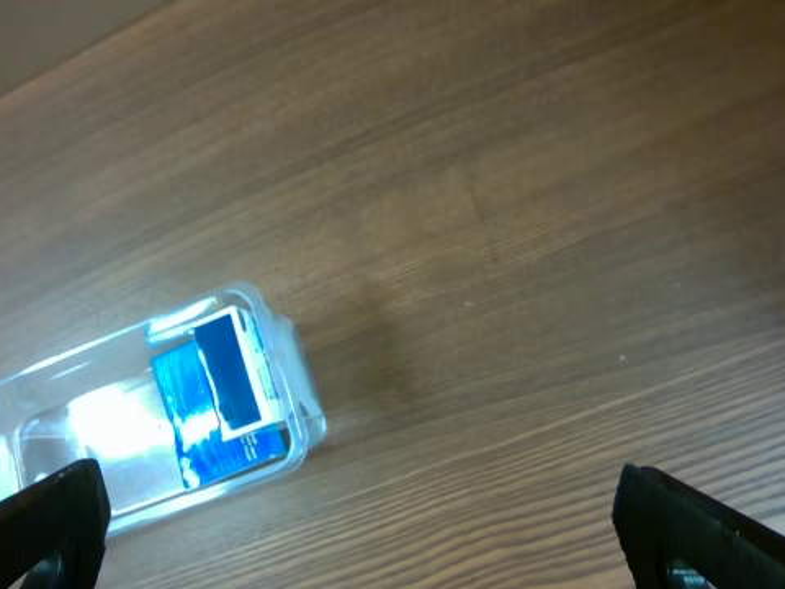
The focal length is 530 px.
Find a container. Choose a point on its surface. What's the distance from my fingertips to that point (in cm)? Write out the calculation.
Where the fingertips would meet: at (373, 487), depth ≈ 9.5 cm
Container: at (120, 403), depth ≈ 47.4 cm
Ahead = object depth - fingertip depth = 47.4 - 9.5 = 37.9 cm
Right of the fingertips ≈ -22.8 cm
Down from the fingertips ≈ 6.5 cm
Distance = √(ahead² + right² + down²) = √(37.9² + (-22.8)² + 6.5²) = 44.7 cm
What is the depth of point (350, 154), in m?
0.467
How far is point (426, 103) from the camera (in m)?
0.460
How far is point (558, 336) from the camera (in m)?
0.407
